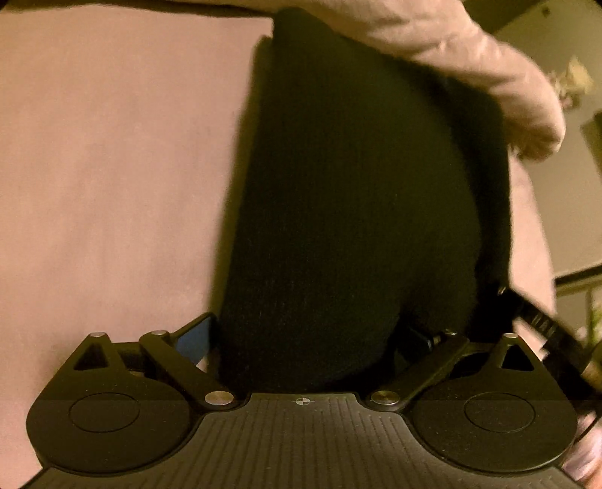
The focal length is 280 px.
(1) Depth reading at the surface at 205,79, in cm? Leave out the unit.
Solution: 18.9
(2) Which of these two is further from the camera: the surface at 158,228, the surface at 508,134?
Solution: surface at 508,134
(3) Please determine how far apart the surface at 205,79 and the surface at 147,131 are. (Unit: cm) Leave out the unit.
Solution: 7.0
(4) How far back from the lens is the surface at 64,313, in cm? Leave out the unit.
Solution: 11.0
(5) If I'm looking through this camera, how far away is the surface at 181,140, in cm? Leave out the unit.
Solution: 17.0
